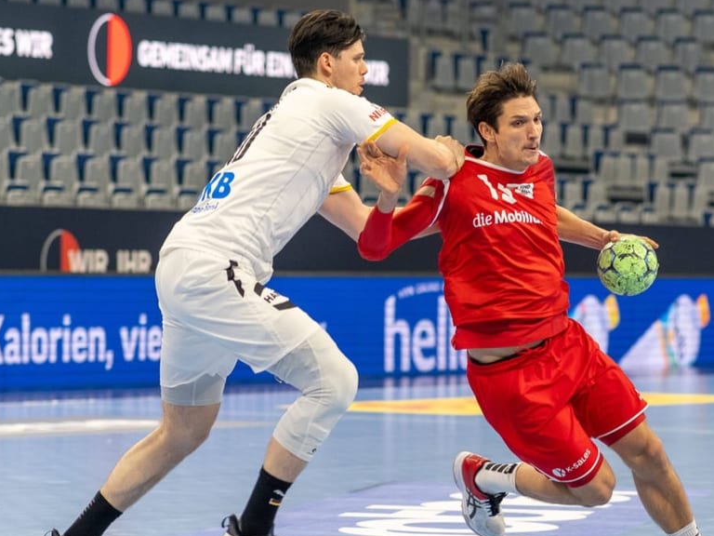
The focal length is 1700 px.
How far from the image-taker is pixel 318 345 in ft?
19.8

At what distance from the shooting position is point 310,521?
8.25m

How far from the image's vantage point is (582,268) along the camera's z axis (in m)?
20.5

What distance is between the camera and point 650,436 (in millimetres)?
6370

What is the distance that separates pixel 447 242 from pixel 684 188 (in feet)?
65.6

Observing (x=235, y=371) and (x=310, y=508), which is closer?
(x=310, y=508)

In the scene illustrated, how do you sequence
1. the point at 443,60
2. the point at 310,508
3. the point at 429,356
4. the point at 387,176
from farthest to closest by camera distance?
the point at 443,60 > the point at 429,356 > the point at 310,508 > the point at 387,176

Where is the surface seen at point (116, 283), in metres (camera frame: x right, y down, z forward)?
(-2.35, 0.15, 16.68)

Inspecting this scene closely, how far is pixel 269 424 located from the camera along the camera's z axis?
1326 cm

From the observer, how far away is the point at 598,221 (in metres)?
21.1

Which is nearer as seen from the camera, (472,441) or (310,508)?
(310,508)

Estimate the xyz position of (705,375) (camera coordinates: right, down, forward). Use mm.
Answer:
(3992, 1231, 19417)

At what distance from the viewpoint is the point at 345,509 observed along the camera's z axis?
341 inches

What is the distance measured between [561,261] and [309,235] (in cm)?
1173

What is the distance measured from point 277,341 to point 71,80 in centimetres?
1697

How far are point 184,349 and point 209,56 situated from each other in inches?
705

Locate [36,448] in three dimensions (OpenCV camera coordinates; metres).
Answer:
(-2.16, 1.22, 11.50)

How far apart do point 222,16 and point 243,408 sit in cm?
1118

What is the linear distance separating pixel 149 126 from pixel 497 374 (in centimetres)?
1661

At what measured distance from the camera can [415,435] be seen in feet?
41.5

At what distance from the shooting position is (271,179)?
20.0 feet

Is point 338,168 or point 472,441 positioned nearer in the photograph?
point 338,168

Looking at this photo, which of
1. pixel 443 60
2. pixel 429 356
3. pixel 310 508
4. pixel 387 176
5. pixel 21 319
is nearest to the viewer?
pixel 387 176
